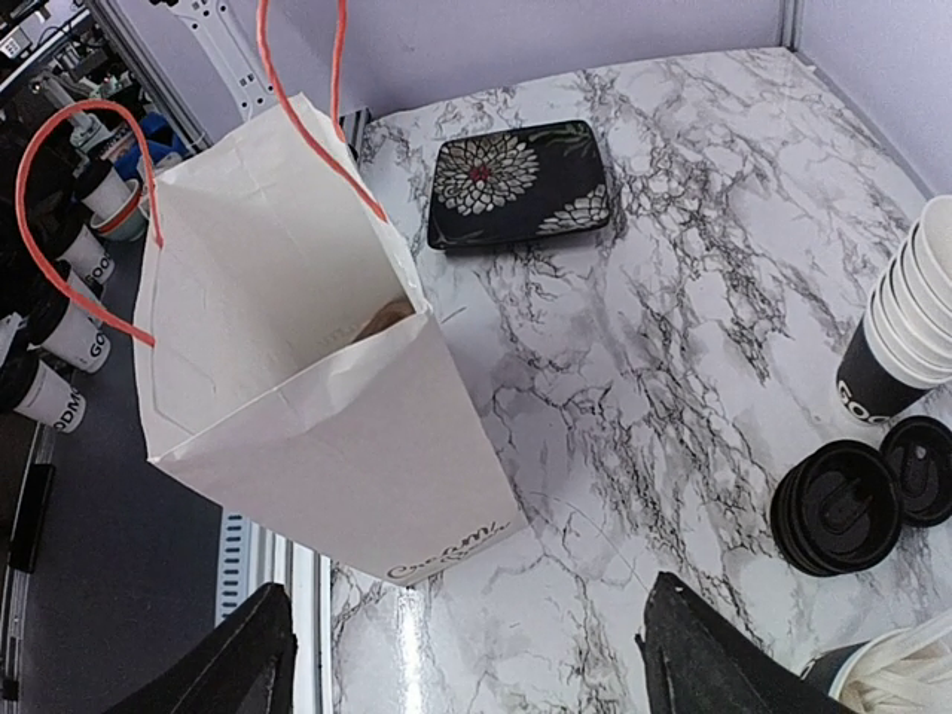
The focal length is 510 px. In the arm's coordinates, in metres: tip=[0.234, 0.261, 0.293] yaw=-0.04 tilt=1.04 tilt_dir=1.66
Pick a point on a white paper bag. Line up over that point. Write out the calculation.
White paper bag: pixel (348, 446)
Spot straight below the gripper: (556, 635)
Offset right in the image: about -0.059 m
Offset up in the image: about 0.066 m
Image right, in the arm's axes = (cos(yaw), sin(yaw)) = (cos(-0.04), sin(-0.04)) = (0.999, -0.040)
Image up, in the arm's axes = (-sin(yaw), cos(yaw)) = (0.040, 0.999)
Move = offset right * image right + offset up * image up = -0.059 * (0.999, -0.040) + 0.066 * (0.040, 0.999) = (-0.056, 0.068) m
Target = tip + move = (0.234, 0.261) + (-0.056, 0.068) = (0.178, 0.329) m
Length of the move = sqrt((-0.056)^2 + 0.068^2) = 0.088 m
Lined up already (within 0.02 m)? 0.088 >= 0.02, so no
